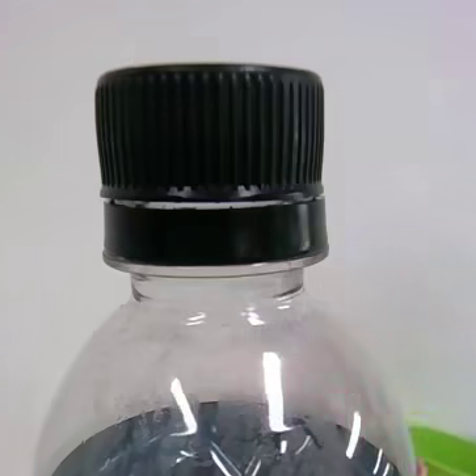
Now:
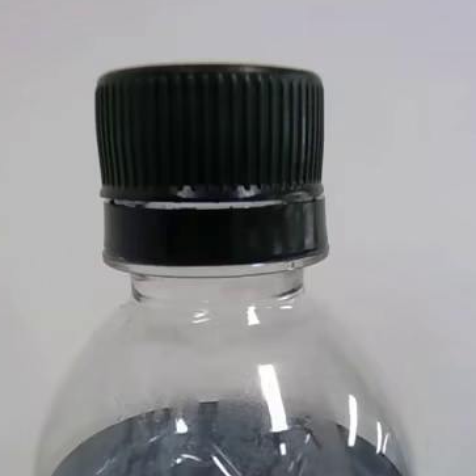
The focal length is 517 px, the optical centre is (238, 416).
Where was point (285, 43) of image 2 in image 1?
[389, 88]
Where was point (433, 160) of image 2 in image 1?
[474, 155]
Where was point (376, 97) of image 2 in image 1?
[439, 117]
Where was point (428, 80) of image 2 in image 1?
[471, 109]
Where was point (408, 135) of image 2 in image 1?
[457, 139]
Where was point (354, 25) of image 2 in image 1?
[427, 79]
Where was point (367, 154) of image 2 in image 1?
[431, 147]
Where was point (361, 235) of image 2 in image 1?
[425, 195]
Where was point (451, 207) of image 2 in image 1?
out of view
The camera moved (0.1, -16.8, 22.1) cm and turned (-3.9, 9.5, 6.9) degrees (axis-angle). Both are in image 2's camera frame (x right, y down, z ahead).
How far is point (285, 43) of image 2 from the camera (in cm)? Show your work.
Same point in image 1: (389, 88)
Lens distortion: too large to triangulate
Estimated depth ~ 23.4 cm
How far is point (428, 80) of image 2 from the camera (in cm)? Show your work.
Same point in image 1: (471, 109)
Lens distortion: too large to triangulate
Estimated depth ~ 27.9 cm
